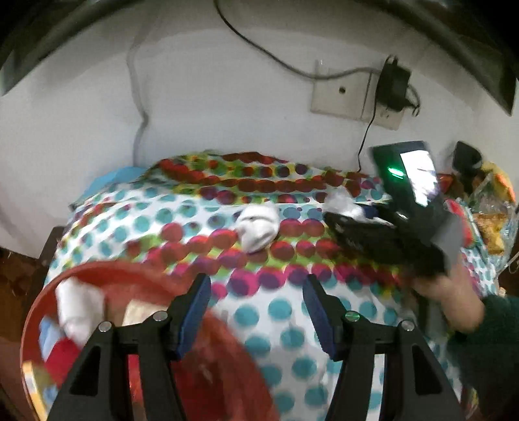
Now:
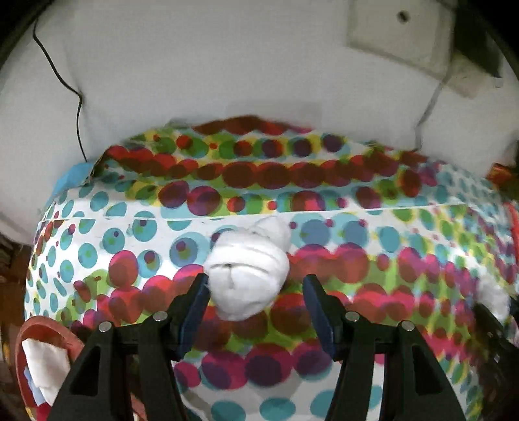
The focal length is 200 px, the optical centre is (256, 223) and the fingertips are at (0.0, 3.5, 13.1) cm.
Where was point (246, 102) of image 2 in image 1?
[252, 144]
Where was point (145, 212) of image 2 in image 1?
[189, 201]
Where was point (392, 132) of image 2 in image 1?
[339, 161]
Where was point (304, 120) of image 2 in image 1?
[284, 155]
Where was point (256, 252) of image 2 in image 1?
[267, 211]
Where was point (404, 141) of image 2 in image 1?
[348, 166]
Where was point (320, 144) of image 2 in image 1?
[294, 169]
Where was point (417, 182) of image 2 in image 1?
[357, 188]
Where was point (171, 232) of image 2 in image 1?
[206, 213]
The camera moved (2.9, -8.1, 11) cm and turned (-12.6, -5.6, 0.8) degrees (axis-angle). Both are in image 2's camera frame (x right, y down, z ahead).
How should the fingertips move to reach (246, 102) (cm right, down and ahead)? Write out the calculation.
In image 1: (252, 144)
Lens distortion: too large to triangulate
Depth ~ 15.2 cm
Right of the camera ~ -0.9 cm
Down from the camera ~ -10.6 cm
Offset = (right, down, depth) - fingertips = (-0.9, -10.6, 15.2) - (0.0, 3.5, 13.1) = (-0.9, -14.1, 2.1) cm
Is that point where the fingertips would close? no
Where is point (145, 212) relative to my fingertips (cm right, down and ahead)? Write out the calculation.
In image 1: (189, 201)
Lens distortion: too large to triangulate
Depth ~ 15.7 cm
Right of the camera ~ -9.8 cm
Down from the camera ~ -0.9 cm
Offset = (right, down, depth) - fingertips = (-9.8, -0.9, 15.7) - (0.0, 3.5, 13.1) = (-9.8, -4.4, 2.6) cm
Is that point where the fingertips would close? no
